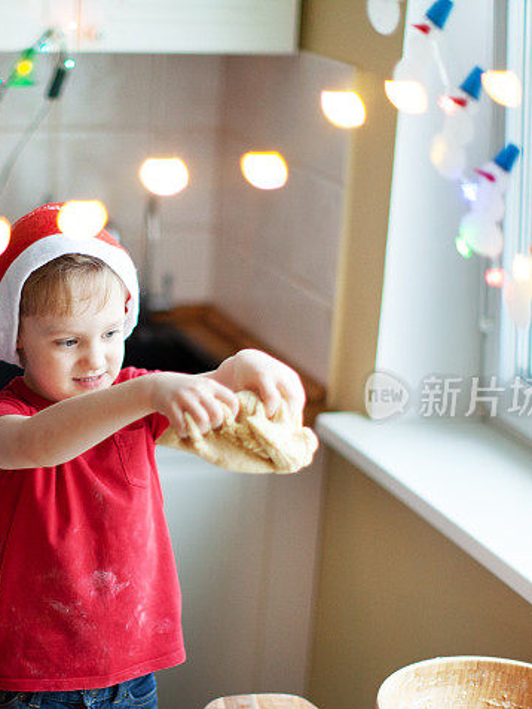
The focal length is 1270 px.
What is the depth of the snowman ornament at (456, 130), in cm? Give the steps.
Opposite edges: (473, 67), (450, 179)
Real size ≈ 17.6 cm
Size in the image = √((473 - 450)² + (179 - 67)²) = 114 px
Distance = focal length × real size / size in the image = 1270 × 17.6 / 114 = 196.1 cm
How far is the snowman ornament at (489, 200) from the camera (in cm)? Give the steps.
Opposite edges: (509, 142), (487, 259)
Real size ≈ 17.9 cm
Size in the image = √((509 - 487)² + (259 - 142)²) = 119 px
Distance = focal length × real size / size in the image = 1270 × 17.9 / 119 = 191.0 cm
